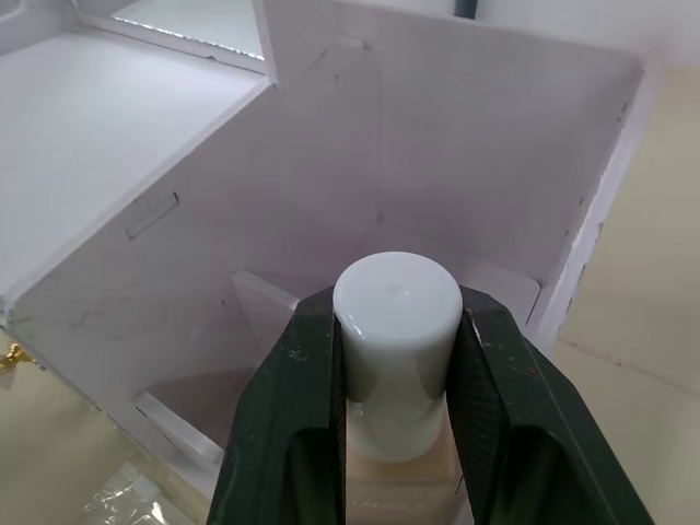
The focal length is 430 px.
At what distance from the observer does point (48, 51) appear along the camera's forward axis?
206mm

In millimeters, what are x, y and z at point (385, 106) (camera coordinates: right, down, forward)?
(17, -73, 205)

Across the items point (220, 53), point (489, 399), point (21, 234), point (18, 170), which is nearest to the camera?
point (489, 399)

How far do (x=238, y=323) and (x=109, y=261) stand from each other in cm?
6.6

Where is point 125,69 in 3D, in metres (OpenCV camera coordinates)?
(-0.099, -0.083, 0.187)

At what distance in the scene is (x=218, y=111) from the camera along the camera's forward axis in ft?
0.512

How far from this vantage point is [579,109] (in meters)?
0.167

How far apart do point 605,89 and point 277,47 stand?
12.0cm

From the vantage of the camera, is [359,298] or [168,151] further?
[168,151]

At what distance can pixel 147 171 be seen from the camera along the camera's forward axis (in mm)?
134

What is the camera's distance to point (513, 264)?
0.768ft

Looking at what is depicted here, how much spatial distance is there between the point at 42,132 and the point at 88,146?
0.97 inches

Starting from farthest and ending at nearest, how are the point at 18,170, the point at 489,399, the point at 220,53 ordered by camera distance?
1. the point at 220,53
2. the point at 18,170
3. the point at 489,399

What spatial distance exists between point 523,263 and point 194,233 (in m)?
0.169

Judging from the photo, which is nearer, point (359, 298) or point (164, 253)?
point (359, 298)

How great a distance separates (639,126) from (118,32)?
0.755 ft

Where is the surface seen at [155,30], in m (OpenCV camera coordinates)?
(-0.091, -0.107, 0.199)

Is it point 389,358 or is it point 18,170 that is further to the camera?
point 18,170

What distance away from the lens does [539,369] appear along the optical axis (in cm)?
6.5

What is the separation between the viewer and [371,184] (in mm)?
236

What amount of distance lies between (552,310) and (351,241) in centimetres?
15.2

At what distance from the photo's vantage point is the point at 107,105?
0.166m

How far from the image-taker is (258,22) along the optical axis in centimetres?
13.6
